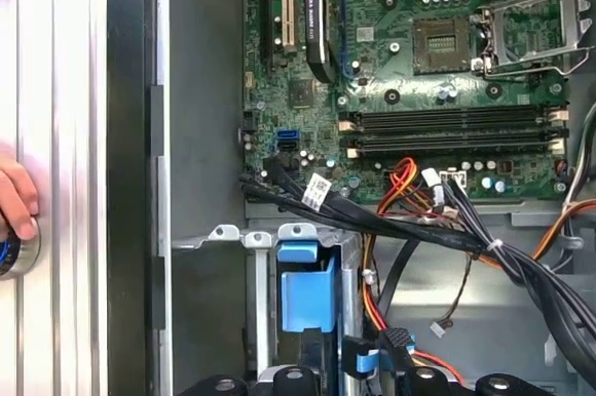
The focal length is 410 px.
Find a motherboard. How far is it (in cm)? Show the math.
Location: (392, 49)
Edges: (245, 71), (566, 71)
Span in the image = 566 − 245 = 321 px
Real span ≈ 24.0 cm
Distance from the camera = focal length × real span ÷ span in the image = 410 × 24.0 ÷ 321 = 30.7 cm
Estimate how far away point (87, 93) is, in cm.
37.8
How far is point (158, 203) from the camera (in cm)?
17.9
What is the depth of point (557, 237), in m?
0.28
